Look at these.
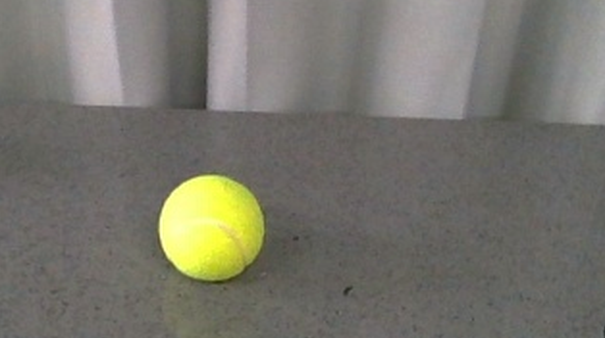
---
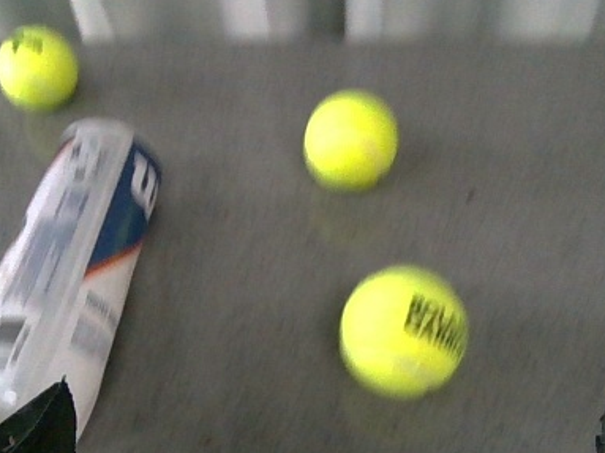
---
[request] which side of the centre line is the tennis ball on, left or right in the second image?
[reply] Right.
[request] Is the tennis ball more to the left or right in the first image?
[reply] Left.
